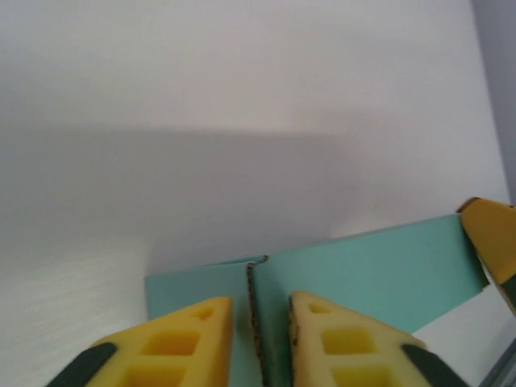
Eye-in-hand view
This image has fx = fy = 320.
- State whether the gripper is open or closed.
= Nearly closed, with a small gap
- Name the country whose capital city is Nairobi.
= Kenya
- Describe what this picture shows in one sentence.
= Two yellow gripper fingers reach in from the bottom edge around a teal, flat-sided item with brownish edges, against a plain whitish surface, with another yellow piece at the right.
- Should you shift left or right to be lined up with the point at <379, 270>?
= right
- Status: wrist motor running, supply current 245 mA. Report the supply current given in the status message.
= 245 mA
